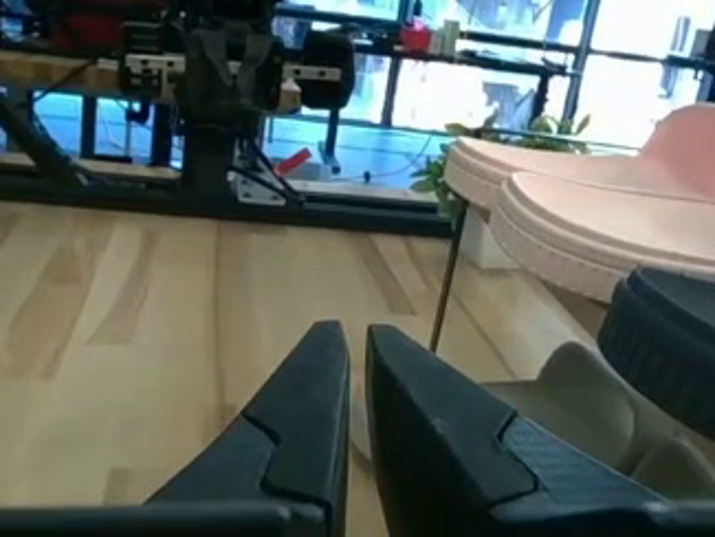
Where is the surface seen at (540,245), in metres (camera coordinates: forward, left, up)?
(0.272, -0.067, 0.009)

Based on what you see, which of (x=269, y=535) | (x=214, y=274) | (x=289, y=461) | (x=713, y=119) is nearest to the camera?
(x=269, y=535)

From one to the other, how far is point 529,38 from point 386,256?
13.923 feet

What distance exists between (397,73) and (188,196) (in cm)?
366.1

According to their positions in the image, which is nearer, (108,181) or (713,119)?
(713,119)

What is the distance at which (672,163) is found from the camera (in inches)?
15.40

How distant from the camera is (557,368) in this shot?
14.90 inches

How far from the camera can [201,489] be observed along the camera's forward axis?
0.061 m

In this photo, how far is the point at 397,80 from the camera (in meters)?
4.229

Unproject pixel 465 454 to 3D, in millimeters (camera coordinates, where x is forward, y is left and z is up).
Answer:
(70, -10, -18)

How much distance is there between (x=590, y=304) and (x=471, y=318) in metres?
0.335

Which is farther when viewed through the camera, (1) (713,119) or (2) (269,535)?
(1) (713,119)

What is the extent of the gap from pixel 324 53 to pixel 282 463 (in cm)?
53.9

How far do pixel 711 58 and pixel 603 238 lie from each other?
3845 millimetres

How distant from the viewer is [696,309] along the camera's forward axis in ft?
0.632

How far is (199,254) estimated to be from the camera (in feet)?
2.111

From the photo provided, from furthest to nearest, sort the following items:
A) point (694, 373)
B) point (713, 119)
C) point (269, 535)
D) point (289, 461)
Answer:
1. point (713, 119)
2. point (694, 373)
3. point (289, 461)
4. point (269, 535)

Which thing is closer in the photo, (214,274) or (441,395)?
(441,395)

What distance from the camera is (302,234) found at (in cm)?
73.9

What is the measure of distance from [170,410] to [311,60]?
0.986 feet

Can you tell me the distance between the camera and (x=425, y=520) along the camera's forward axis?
82 millimetres

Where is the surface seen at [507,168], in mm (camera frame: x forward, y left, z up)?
(341, -69, 47)

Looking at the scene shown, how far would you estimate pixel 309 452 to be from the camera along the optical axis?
0.067 meters
